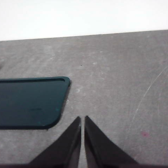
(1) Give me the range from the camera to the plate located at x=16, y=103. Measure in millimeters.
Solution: 338
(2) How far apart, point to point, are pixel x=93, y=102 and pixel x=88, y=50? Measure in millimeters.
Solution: 280
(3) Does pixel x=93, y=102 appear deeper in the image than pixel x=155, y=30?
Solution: No.
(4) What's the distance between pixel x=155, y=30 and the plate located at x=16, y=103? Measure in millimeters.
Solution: 605
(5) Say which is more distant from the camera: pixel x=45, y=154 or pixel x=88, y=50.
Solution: pixel x=88, y=50
